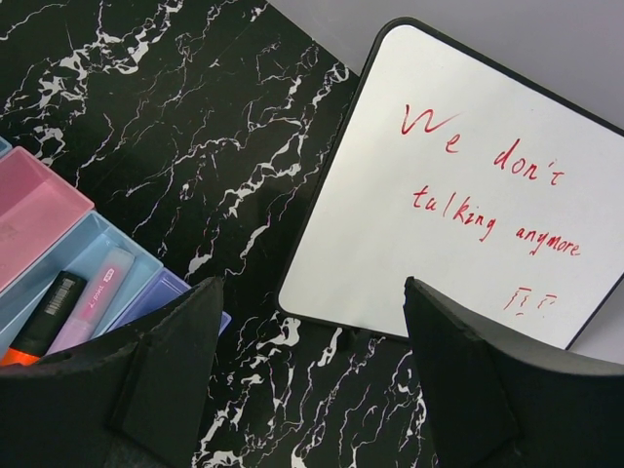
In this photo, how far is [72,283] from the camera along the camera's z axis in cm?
34.2

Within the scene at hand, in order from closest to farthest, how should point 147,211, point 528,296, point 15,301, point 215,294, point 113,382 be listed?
point 113,382, point 215,294, point 15,301, point 147,211, point 528,296

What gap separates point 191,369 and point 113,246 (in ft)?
1.006

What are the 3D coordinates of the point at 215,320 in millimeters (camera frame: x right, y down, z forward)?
(-37, 30, 140)

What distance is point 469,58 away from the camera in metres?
0.324

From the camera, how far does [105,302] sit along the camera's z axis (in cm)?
34.7

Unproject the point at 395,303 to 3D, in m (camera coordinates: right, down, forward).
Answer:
(0.089, 0.073, 0.425)

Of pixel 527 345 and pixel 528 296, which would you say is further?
pixel 528 296

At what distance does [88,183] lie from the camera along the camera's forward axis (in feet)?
1.251

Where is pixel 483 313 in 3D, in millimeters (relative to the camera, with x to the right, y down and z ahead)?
(201, 91, 457)

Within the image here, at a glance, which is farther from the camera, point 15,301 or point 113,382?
point 15,301

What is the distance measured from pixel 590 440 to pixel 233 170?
1.396 feet

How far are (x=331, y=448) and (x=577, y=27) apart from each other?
496mm

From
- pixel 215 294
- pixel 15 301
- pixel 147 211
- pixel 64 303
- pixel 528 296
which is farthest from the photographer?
pixel 528 296

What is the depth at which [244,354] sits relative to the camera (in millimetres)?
403

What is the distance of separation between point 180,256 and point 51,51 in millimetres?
254

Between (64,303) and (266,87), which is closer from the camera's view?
(64,303)

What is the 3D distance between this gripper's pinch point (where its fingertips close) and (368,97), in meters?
0.227

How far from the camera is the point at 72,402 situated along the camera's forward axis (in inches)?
2.34

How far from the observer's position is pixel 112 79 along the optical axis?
41.2 cm

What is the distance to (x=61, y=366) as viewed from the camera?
6.9cm

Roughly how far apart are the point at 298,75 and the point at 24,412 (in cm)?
51.4

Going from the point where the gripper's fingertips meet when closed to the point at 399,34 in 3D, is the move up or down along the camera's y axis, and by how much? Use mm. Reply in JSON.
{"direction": "up", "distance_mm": 184}

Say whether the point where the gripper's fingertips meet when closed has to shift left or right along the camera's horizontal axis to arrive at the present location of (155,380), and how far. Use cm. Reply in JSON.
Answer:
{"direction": "left", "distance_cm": 3.6}

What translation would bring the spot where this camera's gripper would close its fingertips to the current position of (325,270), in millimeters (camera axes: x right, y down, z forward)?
(11, 14, 241)

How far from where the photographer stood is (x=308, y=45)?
523 mm

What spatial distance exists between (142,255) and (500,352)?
32.2 cm
